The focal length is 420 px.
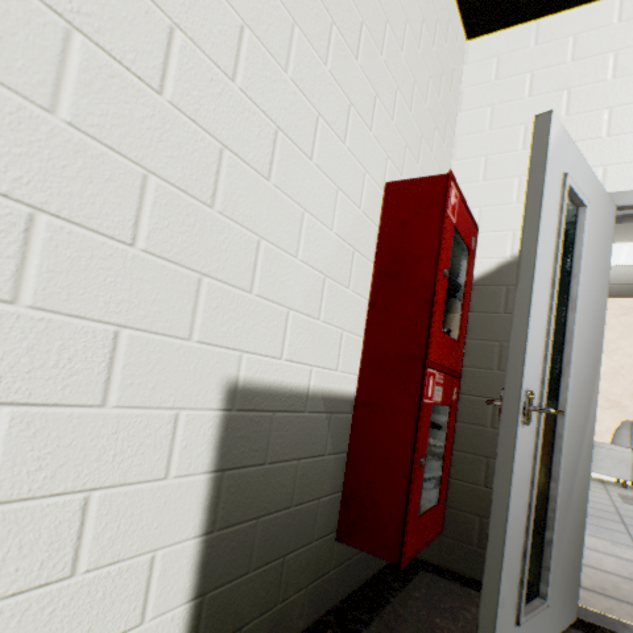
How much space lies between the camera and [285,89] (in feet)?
4.27

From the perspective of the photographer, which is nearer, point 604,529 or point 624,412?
point 604,529

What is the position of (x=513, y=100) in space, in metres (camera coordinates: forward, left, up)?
(2.83, -1.19, 1.32)

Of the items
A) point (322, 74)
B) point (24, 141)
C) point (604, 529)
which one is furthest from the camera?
point (604, 529)

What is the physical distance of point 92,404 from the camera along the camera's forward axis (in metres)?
0.78

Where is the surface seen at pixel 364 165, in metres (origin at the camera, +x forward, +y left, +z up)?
(1.80, -0.19, 0.61)

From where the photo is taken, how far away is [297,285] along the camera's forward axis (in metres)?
1.41

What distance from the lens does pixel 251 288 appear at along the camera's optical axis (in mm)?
1197

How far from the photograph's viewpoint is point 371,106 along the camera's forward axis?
1.83 metres

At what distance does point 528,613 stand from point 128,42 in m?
2.17

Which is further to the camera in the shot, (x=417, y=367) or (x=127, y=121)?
(x=417, y=367)

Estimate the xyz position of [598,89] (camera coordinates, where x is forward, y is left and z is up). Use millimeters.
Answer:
(2616, -1553, 1258)

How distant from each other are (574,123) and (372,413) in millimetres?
2108

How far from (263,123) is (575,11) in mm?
2591

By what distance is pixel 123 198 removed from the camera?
83cm

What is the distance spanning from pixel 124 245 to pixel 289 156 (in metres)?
0.68

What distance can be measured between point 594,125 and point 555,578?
2352mm

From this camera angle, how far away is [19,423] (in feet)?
2.19

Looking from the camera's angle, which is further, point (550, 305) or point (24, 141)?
point (550, 305)

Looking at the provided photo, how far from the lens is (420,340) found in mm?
1766

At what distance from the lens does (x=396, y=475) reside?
1695 millimetres

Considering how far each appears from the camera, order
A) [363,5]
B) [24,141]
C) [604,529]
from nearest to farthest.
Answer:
[24,141] → [363,5] → [604,529]

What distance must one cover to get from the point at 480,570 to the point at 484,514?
0.30 metres
